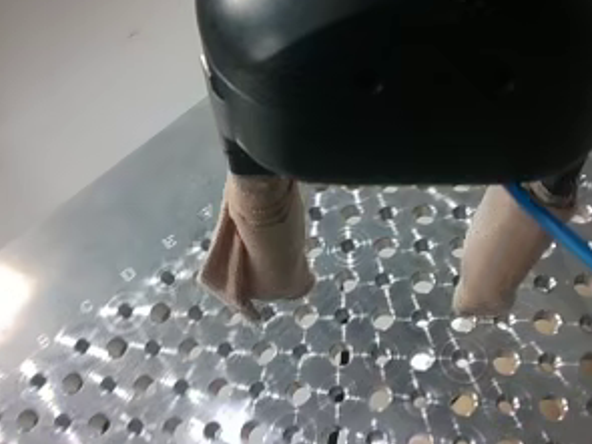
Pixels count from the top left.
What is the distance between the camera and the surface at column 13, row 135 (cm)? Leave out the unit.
126
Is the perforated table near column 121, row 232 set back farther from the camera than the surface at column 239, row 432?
Yes.
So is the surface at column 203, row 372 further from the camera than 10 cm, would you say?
Yes.
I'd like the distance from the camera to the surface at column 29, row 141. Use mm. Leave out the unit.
1244
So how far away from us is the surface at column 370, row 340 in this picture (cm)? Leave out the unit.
21
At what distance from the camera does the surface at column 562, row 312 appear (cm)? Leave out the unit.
20
